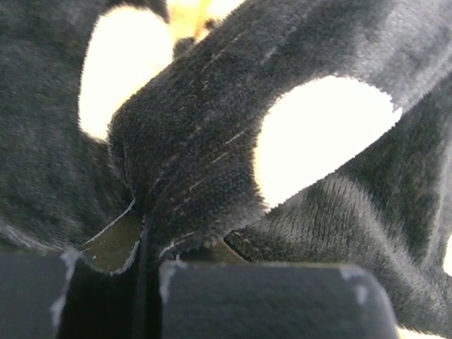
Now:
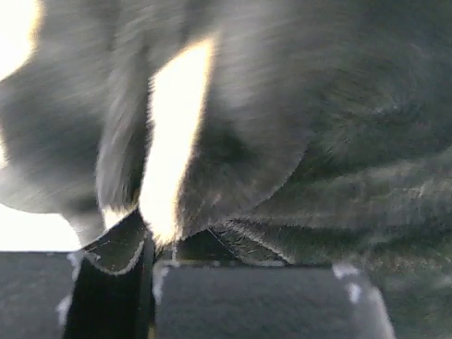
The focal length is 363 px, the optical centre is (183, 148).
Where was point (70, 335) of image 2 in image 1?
on the gripper
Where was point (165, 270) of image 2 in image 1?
on the gripper
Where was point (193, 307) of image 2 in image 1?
on the gripper
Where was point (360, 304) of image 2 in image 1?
on the gripper
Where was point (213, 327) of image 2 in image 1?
on the gripper
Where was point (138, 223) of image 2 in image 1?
on the gripper
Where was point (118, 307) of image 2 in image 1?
on the gripper
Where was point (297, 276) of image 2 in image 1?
on the gripper
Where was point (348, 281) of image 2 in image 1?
on the gripper
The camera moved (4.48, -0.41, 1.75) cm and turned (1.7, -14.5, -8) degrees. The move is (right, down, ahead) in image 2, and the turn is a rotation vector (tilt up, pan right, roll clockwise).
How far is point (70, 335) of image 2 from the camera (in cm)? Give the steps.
In image 1: it moves with the camera, so can't triangulate
Depth by eye ≈ 3.6 cm
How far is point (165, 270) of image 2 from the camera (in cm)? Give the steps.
In image 1: it moves with the camera, so can't triangulate
Depth by eye ≈ 3.3 cm
